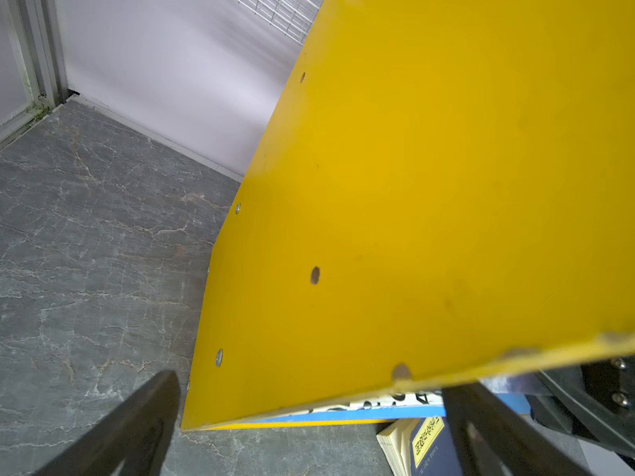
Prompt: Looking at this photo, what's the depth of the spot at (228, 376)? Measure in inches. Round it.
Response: approximately 6 in

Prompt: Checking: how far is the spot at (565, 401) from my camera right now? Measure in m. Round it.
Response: approximately 0.18 m

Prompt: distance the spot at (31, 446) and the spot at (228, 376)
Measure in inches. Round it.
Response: approximately 8 in

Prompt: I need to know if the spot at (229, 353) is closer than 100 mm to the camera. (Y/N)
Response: N

